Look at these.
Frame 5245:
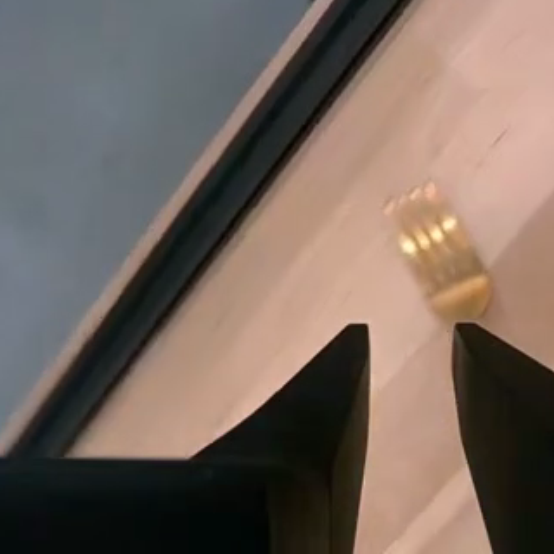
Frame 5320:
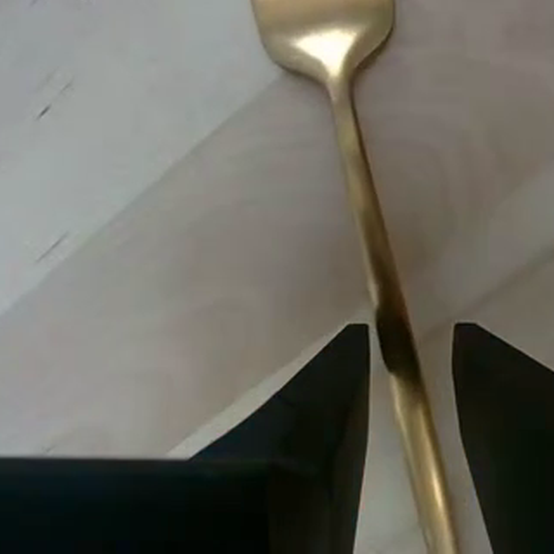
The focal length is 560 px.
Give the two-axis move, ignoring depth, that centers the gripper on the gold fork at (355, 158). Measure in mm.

left by 10 and up by 34

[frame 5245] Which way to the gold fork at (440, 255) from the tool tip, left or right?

right

